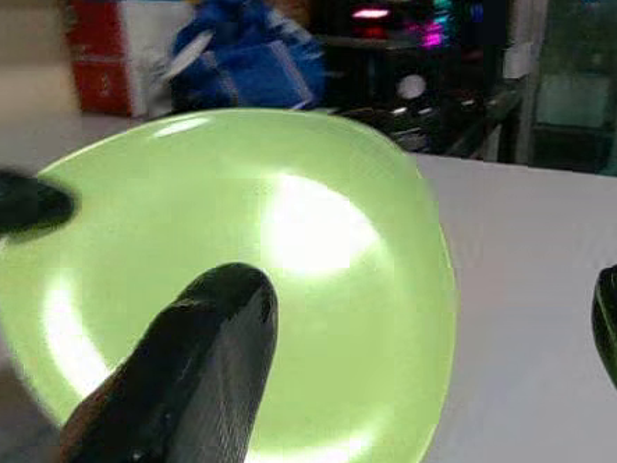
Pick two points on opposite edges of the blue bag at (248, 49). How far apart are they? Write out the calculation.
Real size ≈ 27.6 cm
Edge pixels: (173, 49), (321, 49)
Size in the image = 321 - 173 = 148 px
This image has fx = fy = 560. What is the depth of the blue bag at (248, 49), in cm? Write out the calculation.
Depth = focal length * real size / size in the image = 560 * 27.6 / 148 = 104.4 cm
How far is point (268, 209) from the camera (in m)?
0.285
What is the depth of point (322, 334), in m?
0.266
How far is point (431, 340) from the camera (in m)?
0.267
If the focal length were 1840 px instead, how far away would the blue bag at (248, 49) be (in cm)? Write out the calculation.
Depth = focal length * real size / size in the image = 1840 * 27.6 / 148 = 343.1 cm
